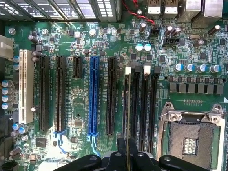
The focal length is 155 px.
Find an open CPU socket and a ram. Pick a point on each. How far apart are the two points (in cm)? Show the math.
Open CPU socket: at (193, 141), depth ≈ 18.0 cm
Ram: at (127, 114), depth ≈ 18.0 cm
Difference in the image plane ≈ 8.3 cm
Depth difference = 18.0 - 18.0 = 0.0 cm
Total distance = √(difference in the image plane² + depth difference²) = √(8.3² + 0.0²) = 8.3 cm
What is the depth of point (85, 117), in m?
0.189
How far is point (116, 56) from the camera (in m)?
0.183
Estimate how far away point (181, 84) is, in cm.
17.3
